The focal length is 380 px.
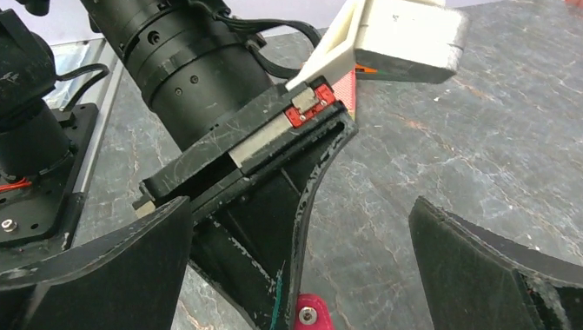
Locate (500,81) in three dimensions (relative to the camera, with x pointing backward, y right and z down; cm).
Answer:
(-43.6, 25.1, -10.0)

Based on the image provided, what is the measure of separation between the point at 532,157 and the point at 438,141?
8.5 centimetres

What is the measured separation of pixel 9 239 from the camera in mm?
315

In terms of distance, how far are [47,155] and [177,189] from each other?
0.887ft

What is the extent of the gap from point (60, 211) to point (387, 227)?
28.2cm

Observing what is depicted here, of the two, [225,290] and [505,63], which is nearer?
[225,290]

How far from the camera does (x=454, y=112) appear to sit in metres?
0.400

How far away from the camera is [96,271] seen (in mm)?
82

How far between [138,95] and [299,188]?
38.3 cm

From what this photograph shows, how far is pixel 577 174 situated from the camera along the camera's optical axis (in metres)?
0.323

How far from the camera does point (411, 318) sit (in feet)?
0.812

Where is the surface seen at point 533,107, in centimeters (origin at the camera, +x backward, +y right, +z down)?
(-39.7, 26.4, -6.3)

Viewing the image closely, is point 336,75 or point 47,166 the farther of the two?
point 47,166

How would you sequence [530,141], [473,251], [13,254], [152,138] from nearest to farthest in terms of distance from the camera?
1. [473,251]
2. [13,254]
3. [530,141]
4. [152,138]

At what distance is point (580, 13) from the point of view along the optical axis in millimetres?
550

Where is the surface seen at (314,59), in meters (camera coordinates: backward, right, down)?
(-0.149, 0.009, -0.042)

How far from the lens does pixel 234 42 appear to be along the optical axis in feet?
0.563

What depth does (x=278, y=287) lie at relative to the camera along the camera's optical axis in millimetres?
184

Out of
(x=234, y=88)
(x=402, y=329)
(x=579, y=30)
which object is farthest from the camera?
(x=579, y=30)

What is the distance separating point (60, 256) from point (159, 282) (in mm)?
32

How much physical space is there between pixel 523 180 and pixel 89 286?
13.69 inches

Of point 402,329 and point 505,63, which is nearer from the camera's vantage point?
point 402,329

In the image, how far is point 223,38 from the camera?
16.9 cm
